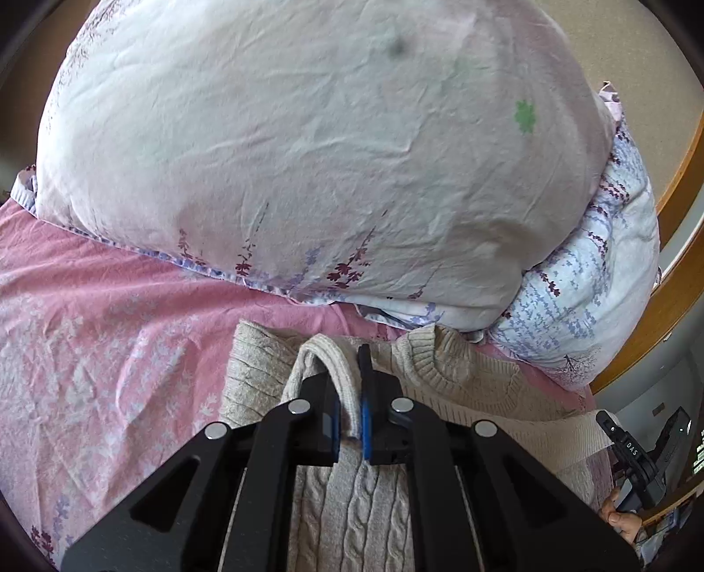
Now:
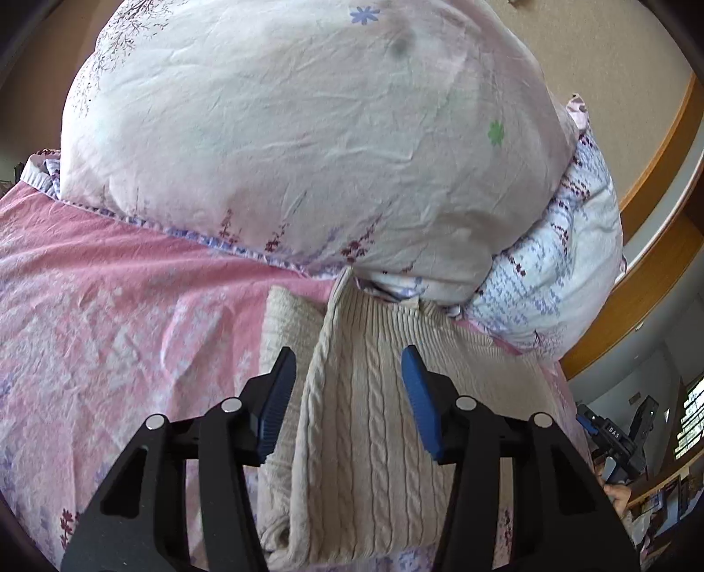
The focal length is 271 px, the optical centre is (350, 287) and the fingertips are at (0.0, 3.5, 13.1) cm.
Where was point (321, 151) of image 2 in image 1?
[281, 147]
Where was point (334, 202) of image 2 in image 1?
[307, 214]
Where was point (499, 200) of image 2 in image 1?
[533, 205]
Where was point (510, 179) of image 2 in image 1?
[545, 178]
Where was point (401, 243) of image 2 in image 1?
[405, 264]
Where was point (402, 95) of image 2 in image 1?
[389, 64]
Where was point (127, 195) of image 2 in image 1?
[86, 215]
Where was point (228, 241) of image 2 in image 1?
[196, 263]
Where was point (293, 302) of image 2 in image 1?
[260, 340]
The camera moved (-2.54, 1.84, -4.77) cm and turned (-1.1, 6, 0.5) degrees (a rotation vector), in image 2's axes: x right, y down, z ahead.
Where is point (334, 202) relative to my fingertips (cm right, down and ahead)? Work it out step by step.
In image 1: (307, 214)
Lens distortion: small
With the camera's turn undone = (307, 214) rotated by (1.1, -6, -0.5) degrees = (276, 207)
Disparity in x = 276 - 334 = -58 px
Pixels from centre = 276 - 350 = -74 px
Depth = (focal length · move right - pixels from centre · move ahead) / disparity = (271 · (-2.54) - (-74) · (-4.77)) / (-58) = (-688.34 - 352.98) / (-58) = -1041.32 / (-58) = 18.0 cm
Right of the camera ≈ -1.1 cm
Down from the camera ≈ -5.8 cm
From the fingertips = (right, down, depth) - fingertips = (-1.1, -5.8, 18.0) - (0.0, 3.5, 13.1) = (-1.1, -9.3, 4.9) cm
Would closing now pinch that exact spot? no
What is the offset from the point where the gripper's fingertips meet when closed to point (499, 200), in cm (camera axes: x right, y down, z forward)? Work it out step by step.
In image 1: (533, 205)
Lens distortion: too large to triangulate
Estimated depth ≈ 21.4 cm
Right of the camera ≈ 13.8 cm
Down from the camera ≈ -8.1 cm
From the fingertips = (right, down, depth) - fingertips = (13.8, -8.1, 21.4) - (0.0, 3.5, 13.1) = (13.8, -11.6, 8.3) cm
Would closing now pinch that exact spot? no
